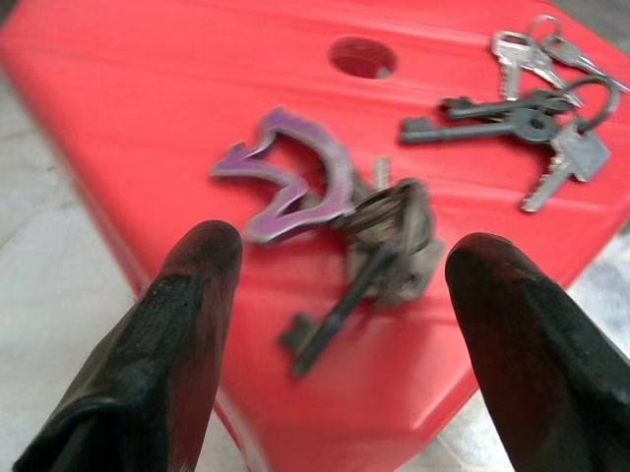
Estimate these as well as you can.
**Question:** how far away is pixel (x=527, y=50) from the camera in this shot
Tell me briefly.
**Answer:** It's roughly 19.0 cm from the lens.

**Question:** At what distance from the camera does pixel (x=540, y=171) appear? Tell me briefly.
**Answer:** Around 15.4 cm.

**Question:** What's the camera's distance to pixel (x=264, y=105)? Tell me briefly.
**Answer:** Maybe 15.8 cm.

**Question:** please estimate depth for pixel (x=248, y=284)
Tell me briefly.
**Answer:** It's 12.1 cm away.

